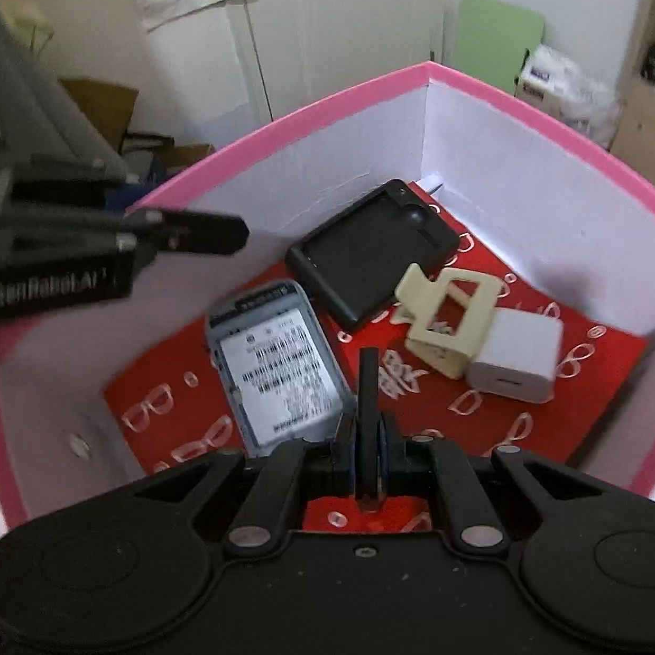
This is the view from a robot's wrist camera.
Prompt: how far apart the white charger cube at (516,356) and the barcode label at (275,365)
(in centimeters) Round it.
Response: Best guess: 12 cm.

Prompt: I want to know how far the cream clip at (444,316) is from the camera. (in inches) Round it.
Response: Somewhere near 8 in.

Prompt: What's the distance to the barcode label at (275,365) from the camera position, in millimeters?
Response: 202 mm, roughly.

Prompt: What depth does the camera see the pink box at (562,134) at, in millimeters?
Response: 162 mm from the camera.

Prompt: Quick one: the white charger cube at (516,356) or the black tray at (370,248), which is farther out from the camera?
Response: The black tray is the farther one.

